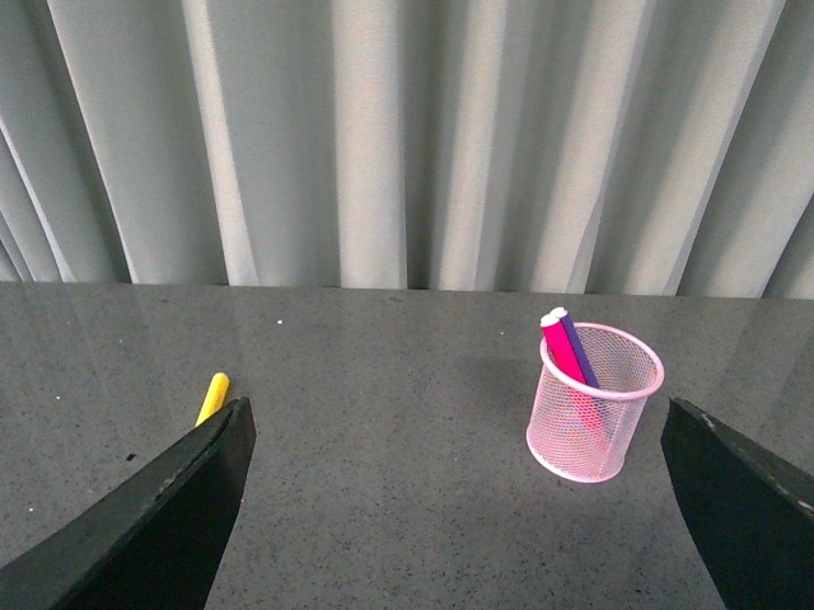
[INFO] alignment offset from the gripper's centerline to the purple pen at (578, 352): right 4.7 in, down 5.7 in
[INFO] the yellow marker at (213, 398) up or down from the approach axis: down
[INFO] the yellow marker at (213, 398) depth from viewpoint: 18.0 in
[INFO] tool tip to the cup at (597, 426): 11.9 in
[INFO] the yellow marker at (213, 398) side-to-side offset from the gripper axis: left 7.2 in
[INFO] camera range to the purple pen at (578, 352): 14.8 in
